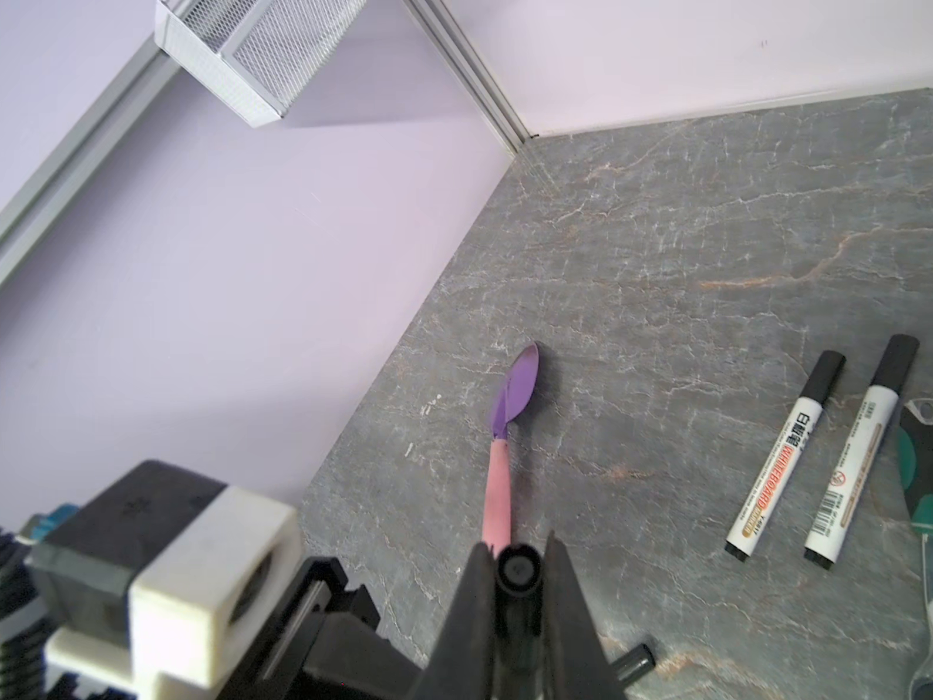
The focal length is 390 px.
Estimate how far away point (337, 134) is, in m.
0.523
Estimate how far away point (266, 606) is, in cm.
10.3
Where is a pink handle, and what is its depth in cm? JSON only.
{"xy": [498, 490], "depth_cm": 34.3}
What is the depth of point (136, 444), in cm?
47.7
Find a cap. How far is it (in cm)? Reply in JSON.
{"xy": [831, 360], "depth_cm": 25.5}
